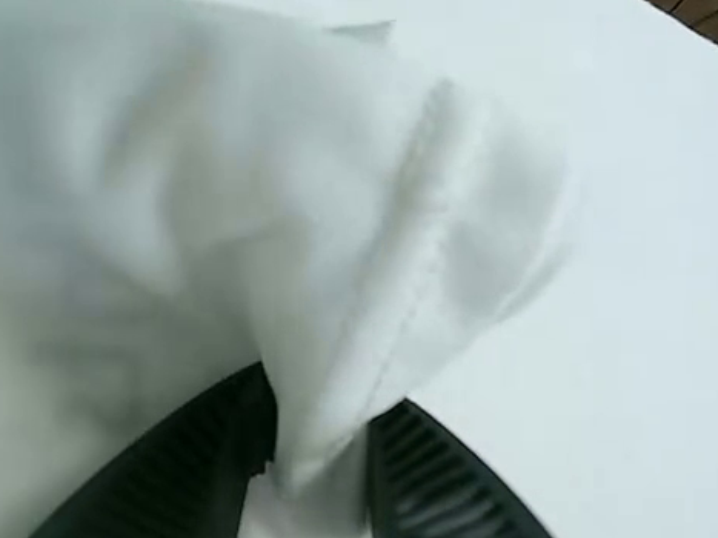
(1) Which one is closer up, the spot at (445, 398) or the spot at (677, 285)?
Solution: the spot at (445, 398)
(2) what depth is the spot at (601, 186) at
Solution: 291 mm
(3) Check whether the distance from the camera to the spot at (165, 471) is below 130 mm. Reply YES or NO.
Solution: YES
